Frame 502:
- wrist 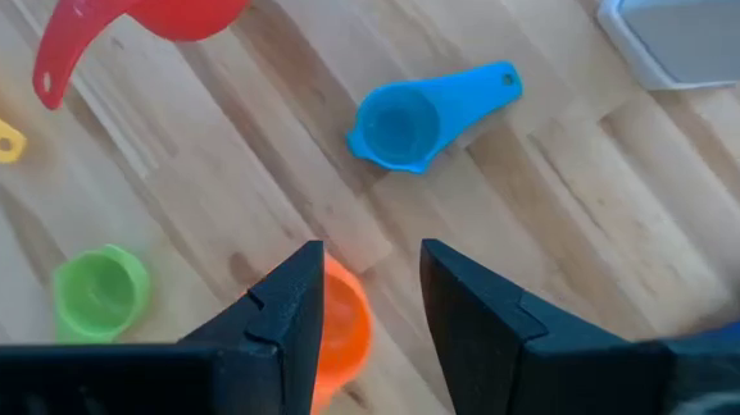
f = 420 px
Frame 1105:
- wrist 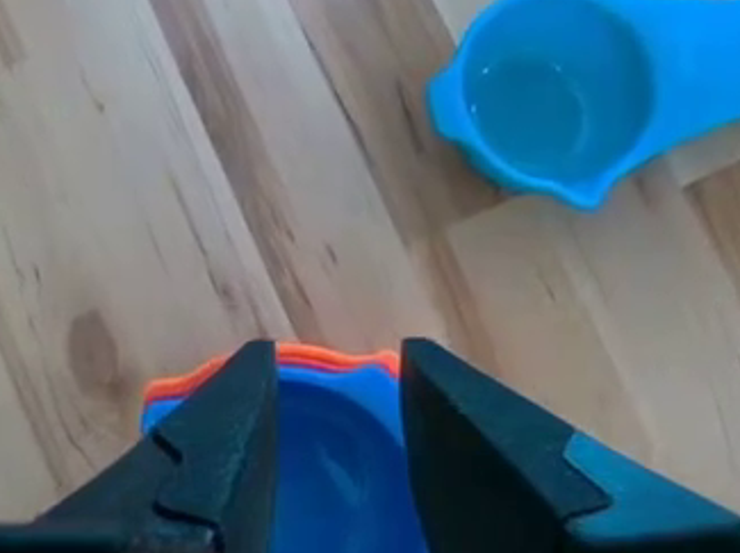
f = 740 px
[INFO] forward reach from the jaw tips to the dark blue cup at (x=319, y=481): 8 cm
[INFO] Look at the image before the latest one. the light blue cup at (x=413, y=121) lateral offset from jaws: 5 cm to the right
